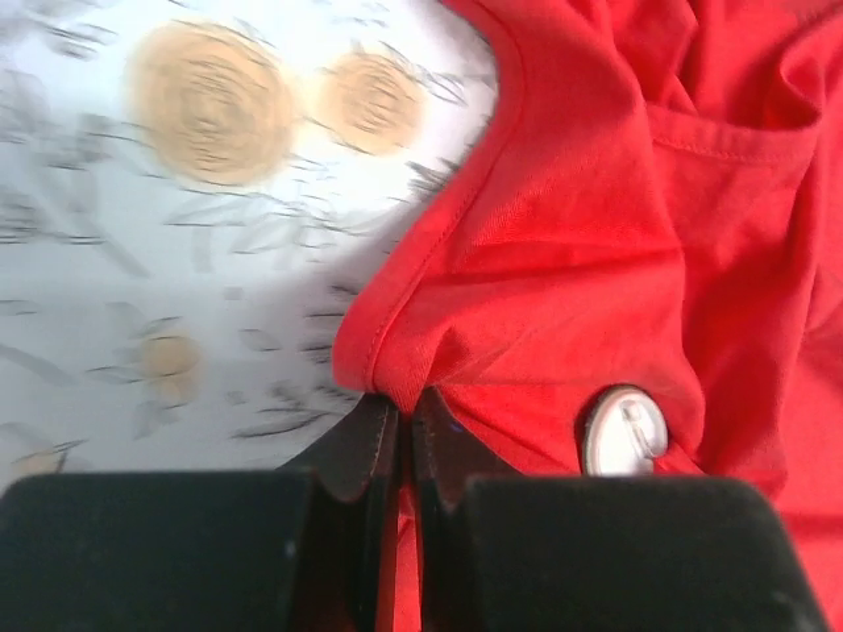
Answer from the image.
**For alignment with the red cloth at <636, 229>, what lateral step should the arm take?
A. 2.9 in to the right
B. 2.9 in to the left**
A

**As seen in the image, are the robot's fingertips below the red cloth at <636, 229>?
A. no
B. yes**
B

